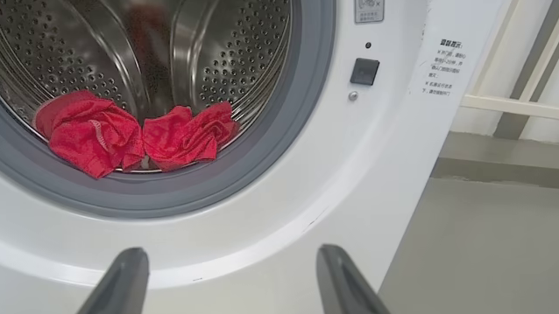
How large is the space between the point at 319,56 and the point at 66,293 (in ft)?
1.156

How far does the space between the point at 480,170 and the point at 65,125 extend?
4.529 feet

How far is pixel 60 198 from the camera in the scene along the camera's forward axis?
0.400m

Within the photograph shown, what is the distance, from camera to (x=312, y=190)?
0.436 metres

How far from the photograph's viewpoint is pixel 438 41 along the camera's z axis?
37.8cm

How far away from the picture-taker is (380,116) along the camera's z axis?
41.0 cm

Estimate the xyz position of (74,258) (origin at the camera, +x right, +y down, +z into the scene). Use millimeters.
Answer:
(-216, 106, 421)

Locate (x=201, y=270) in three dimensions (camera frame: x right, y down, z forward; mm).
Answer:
(-85, 125, 450)

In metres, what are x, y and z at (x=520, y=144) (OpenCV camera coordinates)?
(0.831, -0.036, 1.578)

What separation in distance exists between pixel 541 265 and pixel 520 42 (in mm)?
691

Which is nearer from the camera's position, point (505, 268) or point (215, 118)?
point (215, 118)

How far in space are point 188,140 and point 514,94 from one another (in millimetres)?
1372

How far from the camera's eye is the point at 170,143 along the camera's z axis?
455mm

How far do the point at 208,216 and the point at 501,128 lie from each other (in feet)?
4.616

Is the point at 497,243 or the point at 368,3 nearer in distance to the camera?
the point at 368,3

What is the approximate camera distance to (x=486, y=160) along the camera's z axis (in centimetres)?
146.0

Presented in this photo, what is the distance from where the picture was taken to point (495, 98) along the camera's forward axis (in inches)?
58.86

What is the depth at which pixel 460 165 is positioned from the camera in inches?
57.23

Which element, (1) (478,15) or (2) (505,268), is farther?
(2) (505,268)

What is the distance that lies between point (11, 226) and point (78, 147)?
10.4 centimetres

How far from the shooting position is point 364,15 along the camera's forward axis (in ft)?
1.233
